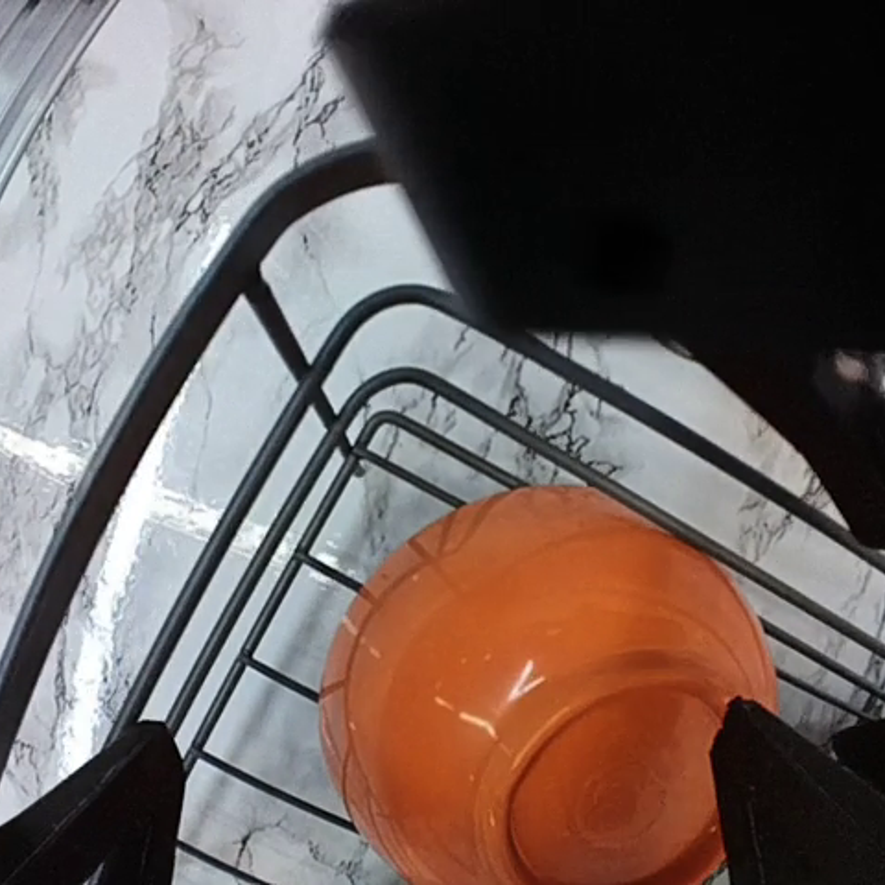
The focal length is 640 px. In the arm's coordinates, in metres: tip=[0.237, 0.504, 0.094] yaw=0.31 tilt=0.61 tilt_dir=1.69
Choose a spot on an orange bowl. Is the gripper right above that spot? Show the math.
Orange bowl: pixel (535, 668)
Going straight down, the gripper lands at: (442, 733)
Gap right in the image ≈ 0.015 m
Gap up in the image ≈ 0.012 m
Image right, in the arm's axes = (cos(yaw), sin(yaw)) = (cos(0.31), sin(0.31)) = (0.952, 0.305)
Image up, in the arm's axes = (-sin(yaw), cos(yaw)) = (-0.305, 0.952)
Move = gap right × image right + gap up × image up = 0.015 × (0.952, 0.305) + 0.012 × (-0.305, 0.952) = (0.011, 0.016) m
Target = tip + move = (0.237, 0.504) + (0.011, 0.016) = (0.248, 0.520) m
Distance to move = √(0.011² + 0.016²) = 0.019 m
Lined up (within 0.02 m)? 0.019 < 0.02, so yes
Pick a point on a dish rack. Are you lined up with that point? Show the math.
Dish rack: pixel (347, 170)
Going straight down, the gripper lands at: (442, 733)
Gap right in the image ≈ -0.016 m
Gap up in the image ≈ 0.077 m
Image right, in the arm's axes = (cos(yaw), sin(yaw)) = (cos(0.31), sin(0.31)) = (0.952, 0.305)
Image up, in the arm's axes = (-sin(yaw), cos(yaw)) = (-0.305, 0.952)
Move = gap right × image right + gap up × image up = -0.016 × (0.952, 0.305) + 0.077 × (-0.305, 0.952) = (-0.039, 0.068) m
Target = tip + move = (0.237, 0.504) + (-0.039, 0.068) = (0.198, 0.572) m
Distance to move = √((-0.039)² + 0.068²) = 0.078 m
Lined up (within 0.02 m)? 0.078 ≥ 0.02, so no
